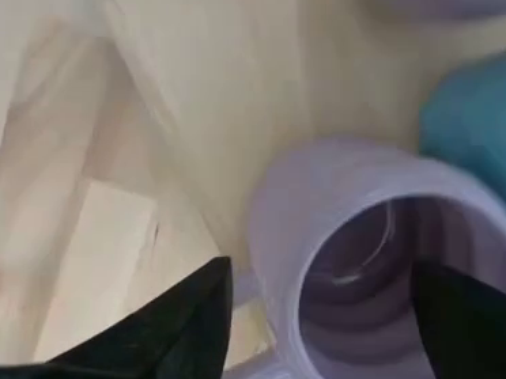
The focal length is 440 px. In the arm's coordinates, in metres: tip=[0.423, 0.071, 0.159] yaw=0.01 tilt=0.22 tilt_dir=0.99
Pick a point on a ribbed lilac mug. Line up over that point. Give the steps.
Ribbed lilac mug: pixel (362, 207)
Spot straight below the gripper: (305, 237)
Offset right in the image ≈ 0.018 m
Offset up in the image ≈ 0.010 m
Image right, in the arm's axes = (cos(yaw), sin(yaw)) = (cos(0.01), sin(0.01)) = (1.000, 0.010)
Image up, in the arm's axes = (-sin(yaw), cos(yaw)) = (-0.010, 1.000)
Move = offset right × image right + offset up × image up = 0.018 × (1.000, 0.010) + 0.010 × (-0.010, 1.000) = (0.018, 0.010) m
New position = tip + move = (0.423, 0.071) + (0.018, 0.010) = (0.441, 0.081) m
Distance to move = √(0.018² + 0.010²) = 0.021 m
Lined up before the move (within 0.02 m)? 0.021 ≥ 0.02, so no
